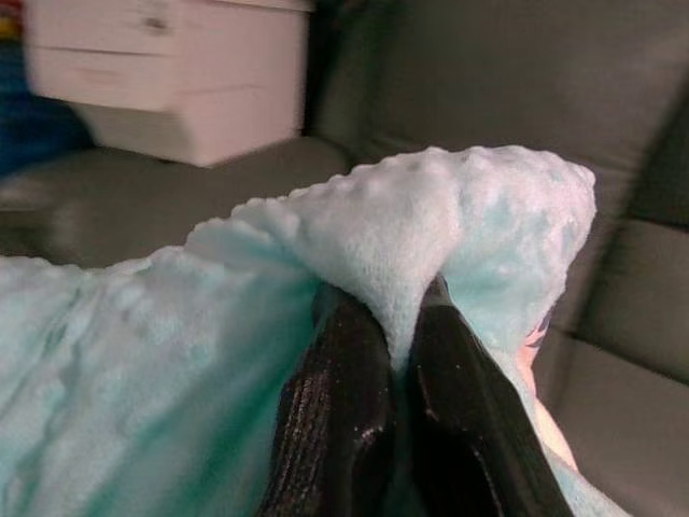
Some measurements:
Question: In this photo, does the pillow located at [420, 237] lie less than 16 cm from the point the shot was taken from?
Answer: Yes.

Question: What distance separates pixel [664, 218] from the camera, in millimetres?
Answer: 826 mm.

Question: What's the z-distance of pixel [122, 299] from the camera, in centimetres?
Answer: 12.1 cm.

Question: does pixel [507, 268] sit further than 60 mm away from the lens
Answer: Yes.

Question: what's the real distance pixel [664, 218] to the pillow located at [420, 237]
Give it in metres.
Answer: 0.949 m.

